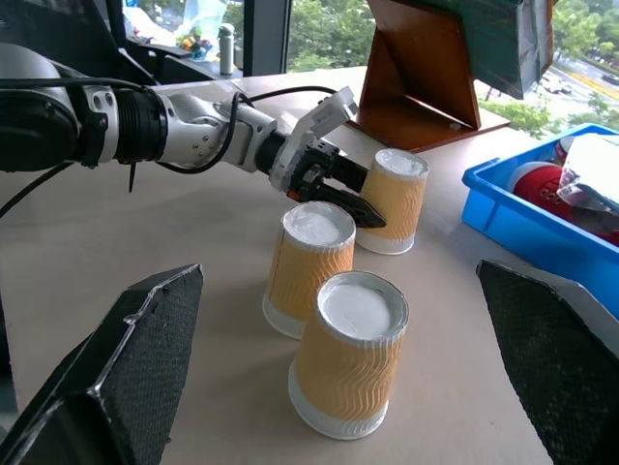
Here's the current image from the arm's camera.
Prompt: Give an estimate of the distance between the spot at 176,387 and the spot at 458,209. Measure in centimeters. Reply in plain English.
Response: The estimated distance from the spot at 458,209 to the spot at 176,387 is 44.7 centimeters.

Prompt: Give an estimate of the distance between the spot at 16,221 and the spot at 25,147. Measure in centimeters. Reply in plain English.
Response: The estimated distance from the spot at 25,147 to the spot at 16,221 is 15.1 centimeters.

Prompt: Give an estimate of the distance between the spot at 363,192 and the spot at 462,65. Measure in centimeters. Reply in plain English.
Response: The estimated distance from the spot at 462,65 to the spot at 363,192 is 31.1 centimeters.

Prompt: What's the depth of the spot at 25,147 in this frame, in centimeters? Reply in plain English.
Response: The depth of the spot at 25,147 is 25.7 centimeters.

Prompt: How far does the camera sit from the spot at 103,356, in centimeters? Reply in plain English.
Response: The spot at 103,356 sits 6.1 centimeters from the camera.

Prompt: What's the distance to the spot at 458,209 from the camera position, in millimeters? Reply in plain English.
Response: The depth of the spot at 458,209 is 468 millimeters.

